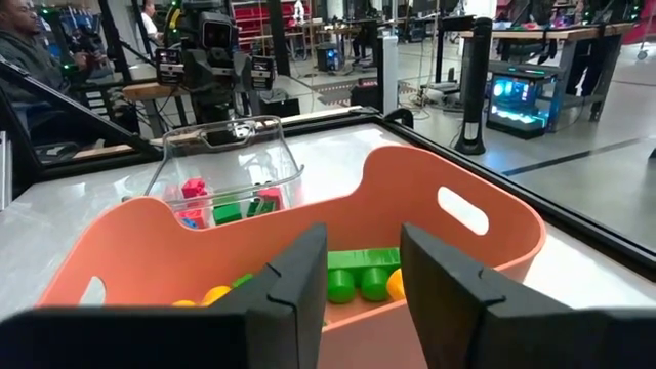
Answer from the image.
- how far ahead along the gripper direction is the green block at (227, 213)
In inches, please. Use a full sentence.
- Counting only the direction the gripper points, the green block at (227, 213) is ahead of the jaw tips by 10.7 in.
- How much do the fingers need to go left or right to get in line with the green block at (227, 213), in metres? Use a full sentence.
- The lateral move that lines the hand up with the green block at (227, 213) is 0.136 m to the left.
